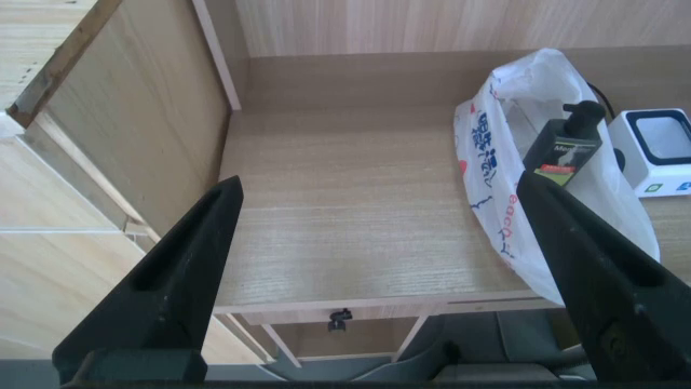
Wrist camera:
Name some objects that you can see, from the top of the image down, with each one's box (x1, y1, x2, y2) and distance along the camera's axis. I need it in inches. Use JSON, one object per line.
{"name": "white plastic bag", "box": [453, 49, 660, 305], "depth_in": 17.7}
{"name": "white box", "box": [609, 109, 691, 198], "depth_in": 18.9}

